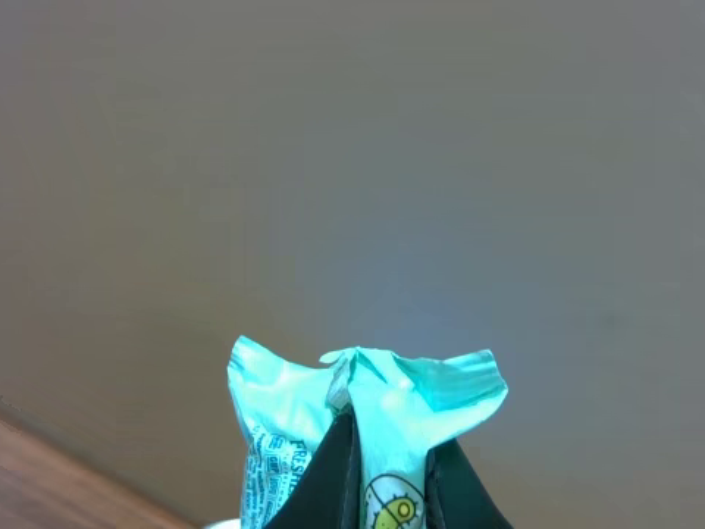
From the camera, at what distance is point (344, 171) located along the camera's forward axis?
0.167m

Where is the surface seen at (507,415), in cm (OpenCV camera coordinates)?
(6.1, 6.0, 18.3)

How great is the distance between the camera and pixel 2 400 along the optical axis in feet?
0.767

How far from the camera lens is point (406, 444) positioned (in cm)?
7.7

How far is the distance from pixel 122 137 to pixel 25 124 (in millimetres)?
39

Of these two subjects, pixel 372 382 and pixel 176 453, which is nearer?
pixel 372 382

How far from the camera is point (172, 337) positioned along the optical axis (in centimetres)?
20.3

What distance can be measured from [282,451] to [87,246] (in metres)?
0.143

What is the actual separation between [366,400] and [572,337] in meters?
0.115

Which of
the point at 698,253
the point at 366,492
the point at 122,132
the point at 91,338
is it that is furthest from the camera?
the point at 91,338

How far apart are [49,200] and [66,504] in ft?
0.453

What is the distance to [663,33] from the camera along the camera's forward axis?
138 mm

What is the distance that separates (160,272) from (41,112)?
0.071 metres

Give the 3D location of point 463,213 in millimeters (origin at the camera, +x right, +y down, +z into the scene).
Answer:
(39, -18, 163)

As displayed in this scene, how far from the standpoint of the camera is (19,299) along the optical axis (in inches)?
8.38

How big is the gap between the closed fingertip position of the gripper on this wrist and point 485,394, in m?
0.021

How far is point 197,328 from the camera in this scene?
19.9 cm

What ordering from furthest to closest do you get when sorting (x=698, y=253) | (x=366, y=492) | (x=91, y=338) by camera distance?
(x=91, y=338) > (x=698, y=253) > (x=366, y=492)

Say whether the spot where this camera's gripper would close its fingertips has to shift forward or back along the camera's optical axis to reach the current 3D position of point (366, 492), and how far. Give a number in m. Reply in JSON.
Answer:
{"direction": "back", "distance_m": 0.021}

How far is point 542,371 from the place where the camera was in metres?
0.174

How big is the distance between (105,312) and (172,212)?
57 millimetres

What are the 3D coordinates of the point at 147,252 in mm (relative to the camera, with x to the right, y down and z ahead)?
(-79, -5, 193)

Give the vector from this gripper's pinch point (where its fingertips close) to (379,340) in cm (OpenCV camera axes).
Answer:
(0.3, -0.5, 9.0)

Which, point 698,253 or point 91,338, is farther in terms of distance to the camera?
point 91,338

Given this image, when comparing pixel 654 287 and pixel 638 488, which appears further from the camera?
pixel 638 488

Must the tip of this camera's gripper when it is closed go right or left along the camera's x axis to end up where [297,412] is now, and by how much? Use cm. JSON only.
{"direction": "left", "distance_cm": 1.9}

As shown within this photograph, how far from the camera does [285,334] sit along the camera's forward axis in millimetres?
192
